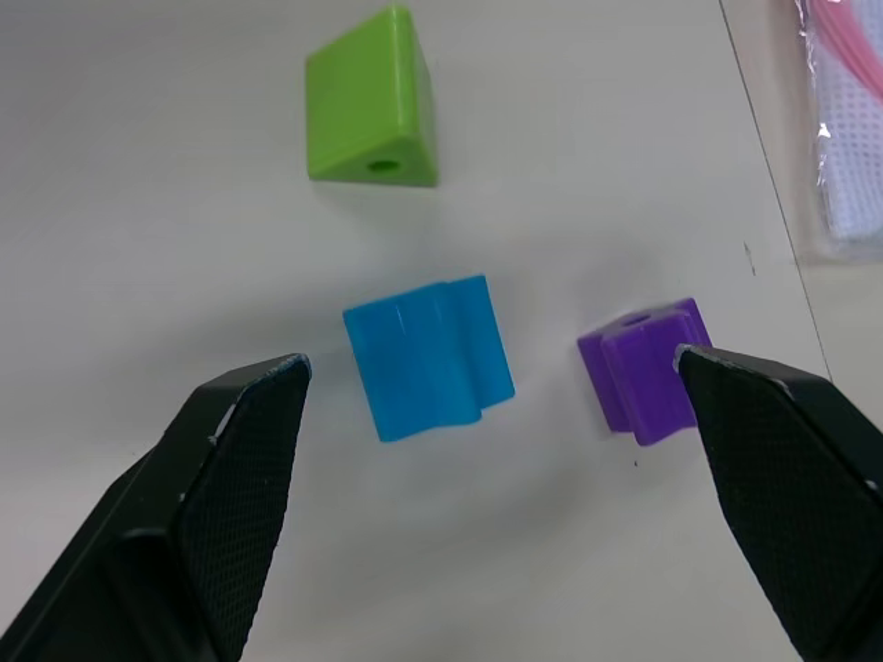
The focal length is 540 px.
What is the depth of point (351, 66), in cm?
12.3
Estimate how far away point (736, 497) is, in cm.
8.3
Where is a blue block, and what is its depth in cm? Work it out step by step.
Position in the image: (428, 345)
Edge pixels: (361, 377), (502, 341)
Size in the image = √((502 − 361)² + (377 − 341)²) = 146 px
Physical size ≈ 3.0 cm
Depth = focal length × physical size / size in the image = 540 × 3.0 / 146 = 11.1 cm
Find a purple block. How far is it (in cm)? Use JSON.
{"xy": [629, 352], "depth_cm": 13.4}
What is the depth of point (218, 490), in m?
0.063
